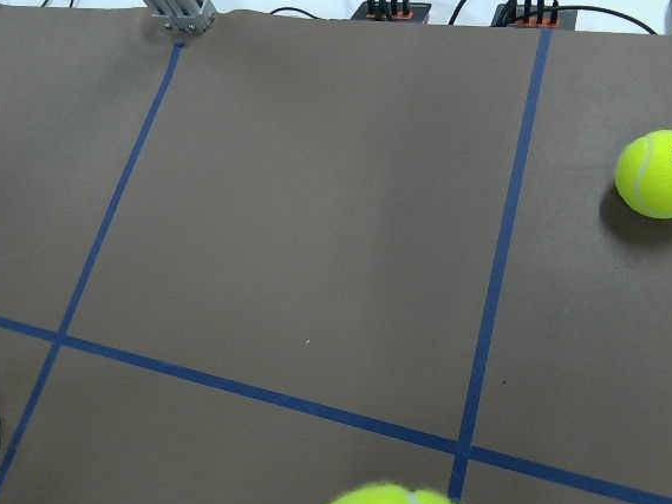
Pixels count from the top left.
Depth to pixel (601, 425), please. Approximately 40.1 cm
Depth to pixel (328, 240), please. Approximately 50.6 cm
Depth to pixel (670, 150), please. Approximately 39.2 cm
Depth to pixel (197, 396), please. Approximately 48.6 cm
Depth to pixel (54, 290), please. Approximately 56.2 cm
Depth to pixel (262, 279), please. Approximately 50.9 cm
